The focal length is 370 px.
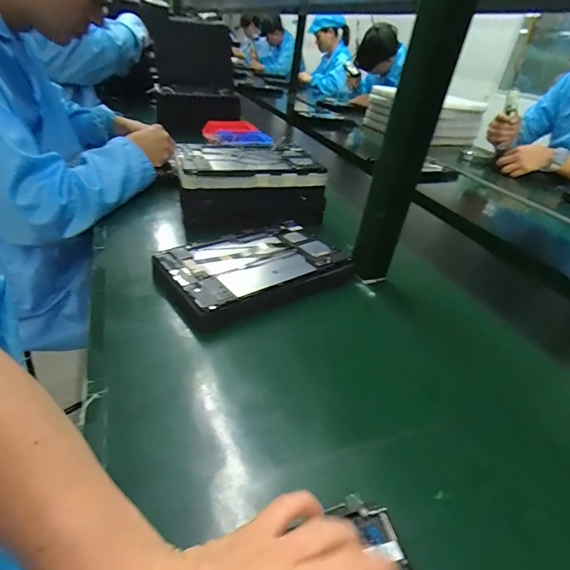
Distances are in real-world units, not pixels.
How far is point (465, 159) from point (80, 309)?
1.32 meters

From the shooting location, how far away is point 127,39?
137.5 centimetres

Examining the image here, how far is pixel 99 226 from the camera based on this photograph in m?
0.61

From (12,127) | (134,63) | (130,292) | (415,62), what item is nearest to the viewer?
(415,62)

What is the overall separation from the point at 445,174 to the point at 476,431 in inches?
33.56

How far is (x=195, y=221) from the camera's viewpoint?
2.010 feet

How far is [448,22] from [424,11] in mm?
28

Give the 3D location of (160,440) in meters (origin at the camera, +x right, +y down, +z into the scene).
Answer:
(-0.103, 0.128, 0.304)

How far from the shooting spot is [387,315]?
0.51 m

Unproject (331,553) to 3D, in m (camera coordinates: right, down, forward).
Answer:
(0.020, 0.117, 0.162)

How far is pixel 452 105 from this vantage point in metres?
1.51

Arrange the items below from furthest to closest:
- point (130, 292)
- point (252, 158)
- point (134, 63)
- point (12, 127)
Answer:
point (134, 63) → point (252, 158) → point (12, 127) → point (130, 292)

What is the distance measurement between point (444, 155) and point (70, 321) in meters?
1.58

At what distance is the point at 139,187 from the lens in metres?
0.71

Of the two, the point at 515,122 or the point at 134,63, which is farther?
the point at 134,63

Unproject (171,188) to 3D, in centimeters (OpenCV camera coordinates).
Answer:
(-23.4, -19.8, 76.0)

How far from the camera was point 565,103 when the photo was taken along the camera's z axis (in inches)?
51.52

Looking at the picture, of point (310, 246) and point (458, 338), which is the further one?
point (458, 338)

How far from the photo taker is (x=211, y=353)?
1.255ft

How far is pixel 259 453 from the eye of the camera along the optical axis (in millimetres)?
318

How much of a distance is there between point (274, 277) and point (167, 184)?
41.1 centimetres

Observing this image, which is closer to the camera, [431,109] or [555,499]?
[431,109]

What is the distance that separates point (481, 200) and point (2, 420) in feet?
5.06
